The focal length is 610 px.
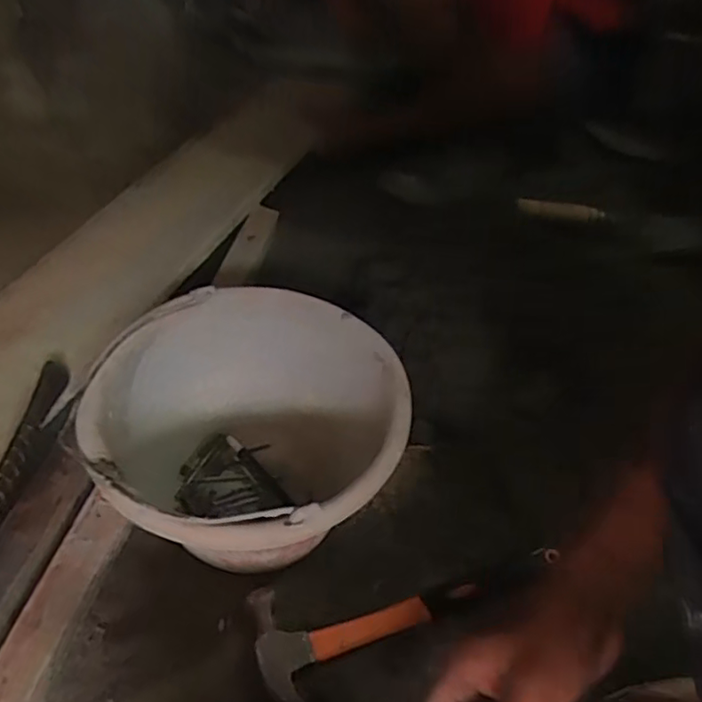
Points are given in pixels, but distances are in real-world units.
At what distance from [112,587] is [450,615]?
0.296 meters

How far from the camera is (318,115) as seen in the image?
0.932 meters

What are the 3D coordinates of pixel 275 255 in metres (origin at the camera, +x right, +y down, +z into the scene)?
(-0.099, -0.126, 0.812)

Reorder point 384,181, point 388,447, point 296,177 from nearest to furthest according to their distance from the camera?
point 388,447 → point 296,177 → point 384,181

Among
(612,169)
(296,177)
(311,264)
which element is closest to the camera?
(311,264)

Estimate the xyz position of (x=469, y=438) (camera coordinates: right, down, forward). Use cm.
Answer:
(13.1, 9.7, 67.9)

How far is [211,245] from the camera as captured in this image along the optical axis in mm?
788

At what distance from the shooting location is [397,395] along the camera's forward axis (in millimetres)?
504

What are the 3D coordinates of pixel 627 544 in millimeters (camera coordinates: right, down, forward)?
(172, 120, 382)

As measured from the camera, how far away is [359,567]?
1.814 ft

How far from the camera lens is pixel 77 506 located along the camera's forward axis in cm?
54.2

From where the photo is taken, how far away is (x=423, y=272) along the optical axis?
74.1 centimetres

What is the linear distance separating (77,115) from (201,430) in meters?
0.673

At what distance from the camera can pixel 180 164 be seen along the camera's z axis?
32.22 inches

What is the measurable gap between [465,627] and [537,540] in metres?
0.128

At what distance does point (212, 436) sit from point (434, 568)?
258 millimetres

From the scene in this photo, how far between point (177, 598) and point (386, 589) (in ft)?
0.593

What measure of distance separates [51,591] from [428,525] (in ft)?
1.092

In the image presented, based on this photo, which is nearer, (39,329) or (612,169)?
(39,329)

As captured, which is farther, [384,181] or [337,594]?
[384,181]

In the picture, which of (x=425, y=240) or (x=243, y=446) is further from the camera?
(x=425, y=240)

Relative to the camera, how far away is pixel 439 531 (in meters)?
0.599

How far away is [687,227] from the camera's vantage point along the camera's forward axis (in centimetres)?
94.8
